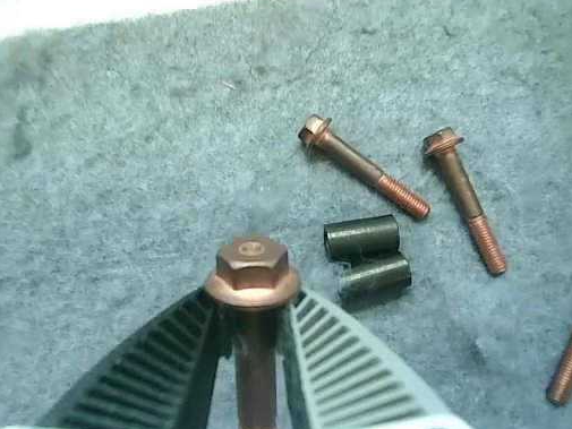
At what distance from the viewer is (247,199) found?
0.863 feet

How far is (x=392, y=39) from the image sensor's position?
10.72 inches

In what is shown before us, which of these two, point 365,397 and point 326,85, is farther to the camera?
point 326,85

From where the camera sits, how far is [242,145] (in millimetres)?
267

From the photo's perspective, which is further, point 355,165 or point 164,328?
point 355,165

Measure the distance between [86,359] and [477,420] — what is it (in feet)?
0.630

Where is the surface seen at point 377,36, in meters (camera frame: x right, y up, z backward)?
(0.049, 0.095, -0.273)

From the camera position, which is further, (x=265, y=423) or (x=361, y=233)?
(x=361, y=233)

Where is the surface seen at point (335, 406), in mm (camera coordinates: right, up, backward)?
(8, -30, -81)

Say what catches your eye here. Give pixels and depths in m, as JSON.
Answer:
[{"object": "copper bolt", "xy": [252, 268], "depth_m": 0.108}]

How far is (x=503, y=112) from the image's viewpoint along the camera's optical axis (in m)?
0.266

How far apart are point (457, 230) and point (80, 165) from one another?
0.197 metres

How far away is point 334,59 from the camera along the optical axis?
272 mm

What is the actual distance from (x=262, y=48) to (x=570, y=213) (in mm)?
178

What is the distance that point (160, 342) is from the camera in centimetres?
9.8

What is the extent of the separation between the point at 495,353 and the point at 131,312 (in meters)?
0.180

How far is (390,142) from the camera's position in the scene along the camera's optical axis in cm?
26.6

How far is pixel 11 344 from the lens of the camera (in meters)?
0.256
